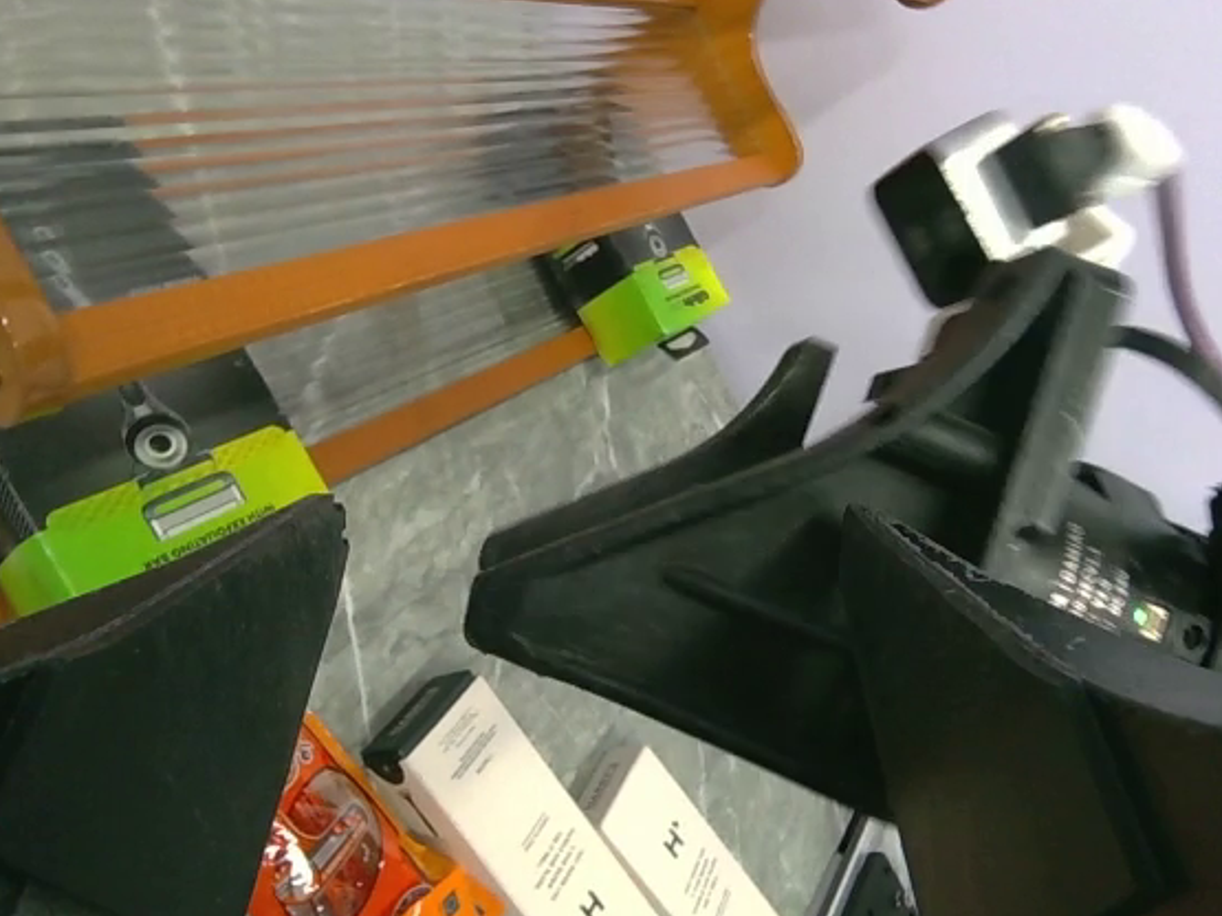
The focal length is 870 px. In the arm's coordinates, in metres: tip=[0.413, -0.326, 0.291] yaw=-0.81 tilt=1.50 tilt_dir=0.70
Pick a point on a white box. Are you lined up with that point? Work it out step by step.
White box: at (635, 802)
Going straight down, the gripper lands at: (590, 519)
Offset right in the image ≈ 0.255 m
Offset up in the image ≈ 0.017 m (measured parallel to the ground, though from here the point appears below the landing spot)
Image right, in the arm's axes = (cos(yaw), sin(yaw)) = (cos(-0.81), sin(-0.81)) = (0.689, -0.724)
Image up, in the arm's axes = (-sin(yaw), cos(yaw)) = (0.724, 0.689)
Move = offset right × image right + offset up × image up = 0.255 × (0.689, -0.724) + 0.017 × (0.724, 0.689) = (0.188, -0.173) m
Target = tip + move = (0.413, -0.326) + (0.188, -0.173) = (0.601, -0.499) m
Length of the move = √(0.188² + (-0.173)²) = 0.255 m
Lined up (within 0.02 m)? 0.255 ≥ 0.02, so no
